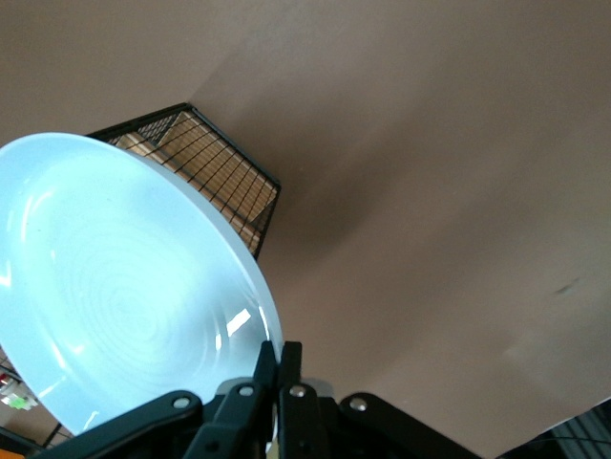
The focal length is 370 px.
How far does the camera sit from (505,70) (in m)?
0.419

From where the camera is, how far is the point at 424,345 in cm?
60.9

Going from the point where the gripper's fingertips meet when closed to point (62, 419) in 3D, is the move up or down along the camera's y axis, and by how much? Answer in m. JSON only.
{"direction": "down", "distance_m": 0.044}

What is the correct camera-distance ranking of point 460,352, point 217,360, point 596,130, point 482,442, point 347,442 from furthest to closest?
point 482,442 > point 460,352 > point 596,130 > point 217,360 > point 347,442

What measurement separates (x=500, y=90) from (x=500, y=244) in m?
0.209

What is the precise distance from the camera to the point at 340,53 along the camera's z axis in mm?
421

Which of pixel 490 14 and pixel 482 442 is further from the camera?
pixel 482 442

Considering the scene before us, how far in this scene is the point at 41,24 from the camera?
1.389ft

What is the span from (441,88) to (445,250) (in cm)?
22.0

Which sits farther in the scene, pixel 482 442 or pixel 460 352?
pixel 482 442

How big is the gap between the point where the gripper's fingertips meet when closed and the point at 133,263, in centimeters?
9.1

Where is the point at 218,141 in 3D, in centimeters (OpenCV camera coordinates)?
(-11.1, -11.1, 45.6)

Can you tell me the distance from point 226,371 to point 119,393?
0.253ft

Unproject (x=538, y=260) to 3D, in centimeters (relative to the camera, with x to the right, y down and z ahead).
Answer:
(33.2, 4.2, 52.7)

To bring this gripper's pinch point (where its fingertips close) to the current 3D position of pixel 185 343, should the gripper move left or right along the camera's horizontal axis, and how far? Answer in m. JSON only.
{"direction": "left", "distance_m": 0.054}

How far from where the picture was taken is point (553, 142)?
17.80 inches

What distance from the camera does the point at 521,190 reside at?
0.482 m

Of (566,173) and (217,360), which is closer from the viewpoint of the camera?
(217,360)

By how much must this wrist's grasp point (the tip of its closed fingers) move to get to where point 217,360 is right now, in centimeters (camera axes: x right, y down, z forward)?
(-3.6, 0.7, 2.7)

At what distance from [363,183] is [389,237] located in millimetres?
90

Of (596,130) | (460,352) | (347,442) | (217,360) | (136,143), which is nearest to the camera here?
(347,442)

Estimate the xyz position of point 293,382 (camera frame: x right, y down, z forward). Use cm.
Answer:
(-0.5, 5.1, 12.3)

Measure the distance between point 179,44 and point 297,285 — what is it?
14.06 inches

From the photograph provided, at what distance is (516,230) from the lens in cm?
50.8

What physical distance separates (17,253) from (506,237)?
537 mm

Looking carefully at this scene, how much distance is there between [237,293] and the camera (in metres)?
0.170

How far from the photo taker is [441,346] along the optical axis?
1.994ft
